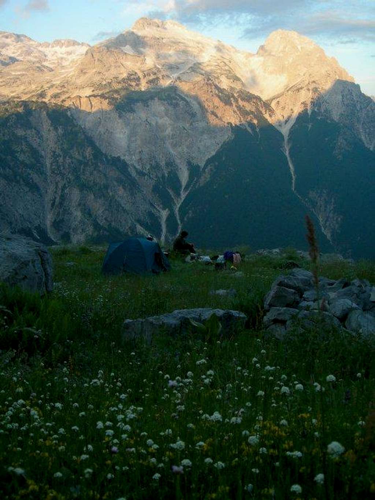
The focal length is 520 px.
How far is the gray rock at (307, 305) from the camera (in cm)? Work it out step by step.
Opposite edges: (298, 305), (316, 306)
Actual size ≈ 39.5 cm
Apparent size = √((316 - 298)² + (306 - 305)²) = 18 px
Distance = focal length · actual size / apparent size = 520 · 39.5 / 18 = 1141.1 cm
